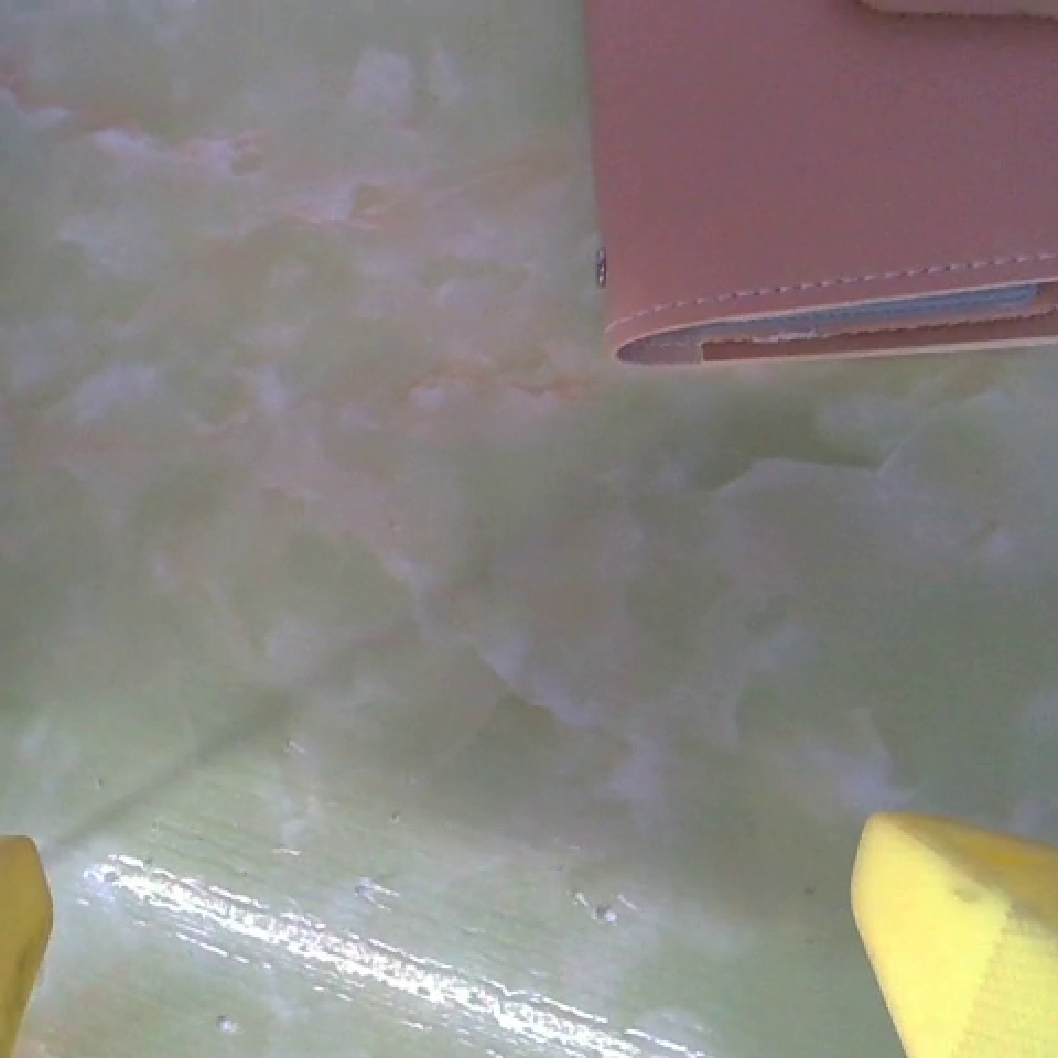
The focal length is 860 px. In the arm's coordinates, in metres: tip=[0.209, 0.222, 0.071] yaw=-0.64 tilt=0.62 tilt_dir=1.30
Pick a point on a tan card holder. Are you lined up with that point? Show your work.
Tan card holder: pixel (847, 155)
Spot straight below the gripper: (532, 782)
Error right in the picture ≈ 0.056 m
Error up in the picture ≈ 0.097 m
Picture right, in the arm's axes = (cos(yaw), sin(yaw)) = (cos(-0.64), sin(-0.64)) = (0.802, -0.597)
Picture up, in the arm's axes = (-sin(yaw), cos(yaw)) = (0.597, 0.802)
Move = error right * picture right + error up * picture up = 0.056 * (0.802, -0.597) + 0.097 * (0.597, 0.802) = (0.103, 0.044) m
Goal = tip + move = (0.209, 0.222) + (0.103, 0.044) = (0.312, 0.266) m
Distance to move = sqrt(0.103^2 + 0.044^2) = 0.112 m
Lined up (within 0.02 m)? 0.112 >= 0.02, so no
